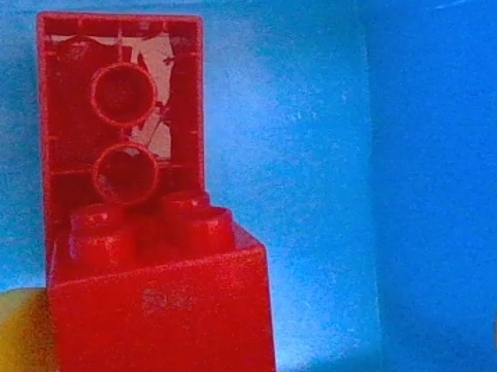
[request] Quick one: lateral offset from the jaws to the red lego seen at [158, 283] in millimetres? No need to be exact.
[reply] It's 18 millimeters left.
